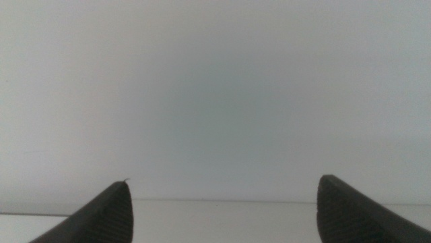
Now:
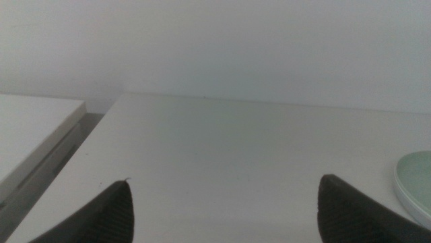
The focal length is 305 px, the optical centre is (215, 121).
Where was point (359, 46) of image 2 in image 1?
[341, 151]
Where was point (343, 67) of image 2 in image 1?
[329, 167]
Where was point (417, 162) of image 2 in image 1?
out of view
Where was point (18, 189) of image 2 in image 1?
out of view
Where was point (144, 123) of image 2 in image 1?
out of view
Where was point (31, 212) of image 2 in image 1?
out of view
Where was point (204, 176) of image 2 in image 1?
out of view
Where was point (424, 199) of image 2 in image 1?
out of view
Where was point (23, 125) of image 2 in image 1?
out of view
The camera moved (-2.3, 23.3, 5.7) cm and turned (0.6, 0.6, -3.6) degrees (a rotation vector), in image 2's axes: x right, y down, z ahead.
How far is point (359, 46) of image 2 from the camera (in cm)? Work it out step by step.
Match in image 1: (341, 151)
Lens distortion: small
Without the rotation = (341, 151) rotated by (-0.6, -0.6, 3.6) degrees = (335, 162)
Disparity in y = 162 − 46 = 116 px
Pixels from centre = 162 − 121 = 41 px
Depth = (focal length × move down − pixels from centre × move ahead) ÷ disparity = (305 × 23.3 − 41 × 5.7) ÷ 116 = (7106.5 − 233.7) ÷ 116 = 6872.8 ÷ 116 = 59.2 cm
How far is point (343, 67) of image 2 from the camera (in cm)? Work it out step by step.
Match in image 1: (329, 167)
Lens distortion: small
Without the rotation = (329, 167) rotated by (-0.6, -0.6, 3.6) degrees = (322, 177)
Disparity in y = 177 − 67 = 110 px
Pixels from centre = 177 − 121 = 56 px
Depth = (focal length × move down − pixels from centre × move ahead) ÷ disparity = (305 × 23.3 − 56 × 5.7) ÷ 110 = (7106.5 − 319.2) ÷ 110 = 6787.3 ÷ 110 = 61.7 cm
